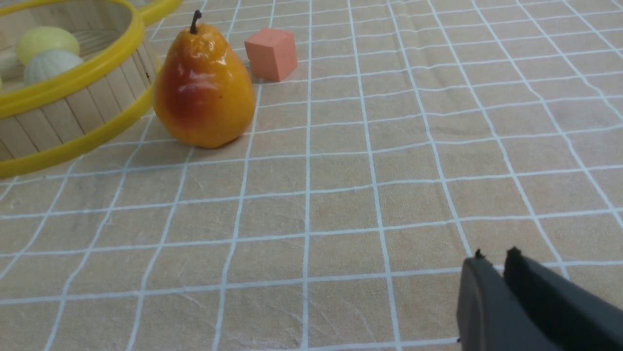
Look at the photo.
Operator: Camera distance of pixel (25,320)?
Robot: 26.0 cm
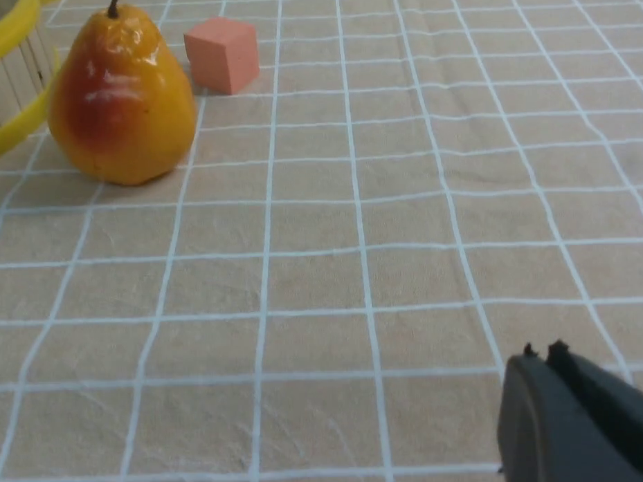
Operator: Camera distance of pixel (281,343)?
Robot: 26.7 cm
